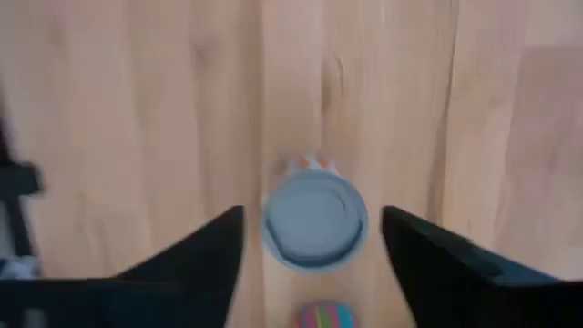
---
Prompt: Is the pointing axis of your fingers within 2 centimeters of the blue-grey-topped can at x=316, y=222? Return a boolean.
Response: False

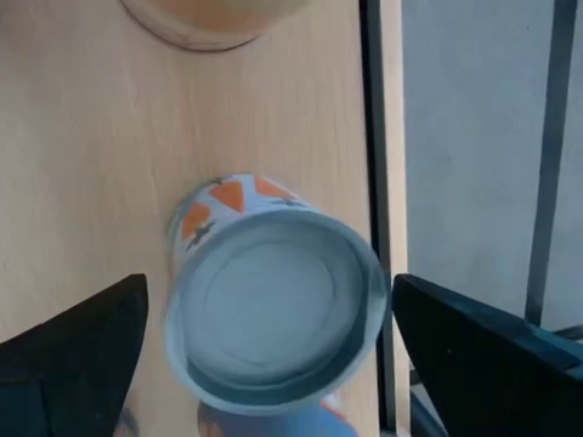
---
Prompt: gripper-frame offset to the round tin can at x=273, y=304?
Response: 0.0 centimeters to the left, 1.2 centimeters down, 1.1 centimeters forward.

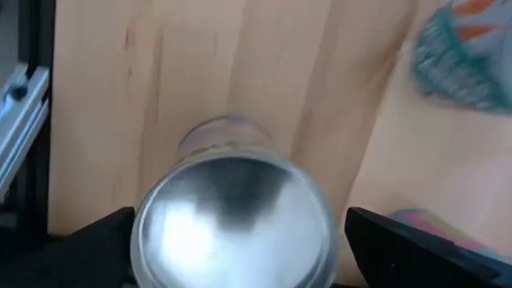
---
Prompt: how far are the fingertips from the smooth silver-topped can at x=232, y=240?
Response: 1.1 centimeters.

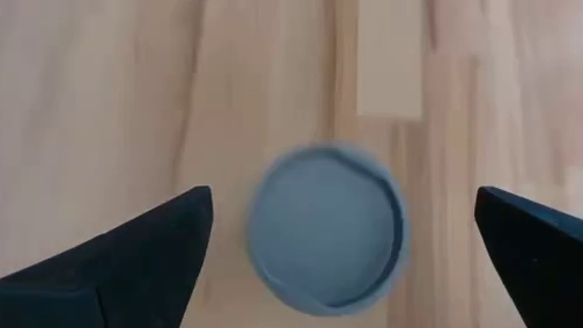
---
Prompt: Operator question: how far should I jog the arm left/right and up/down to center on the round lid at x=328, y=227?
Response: 0.5 centimeters to the left, 3.1 centimeters down.

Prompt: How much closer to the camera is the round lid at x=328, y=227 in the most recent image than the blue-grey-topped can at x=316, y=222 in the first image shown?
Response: 3.0 centimeters.

